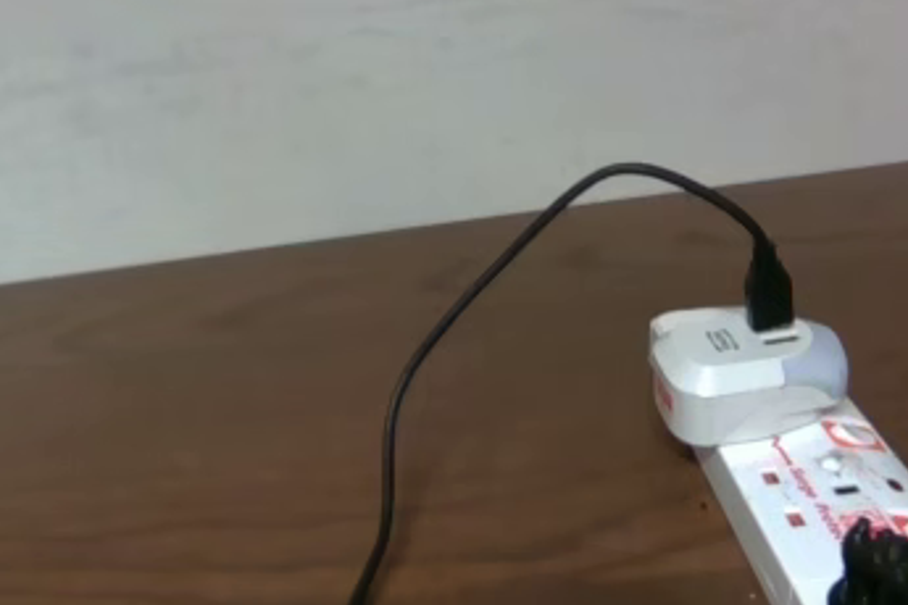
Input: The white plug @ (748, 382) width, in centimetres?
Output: Approx. 4.5 centimetres
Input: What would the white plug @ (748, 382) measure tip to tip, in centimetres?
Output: Approx. 6.9 centimetres
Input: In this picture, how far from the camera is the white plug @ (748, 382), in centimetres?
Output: Approx. 32.0 centimetres
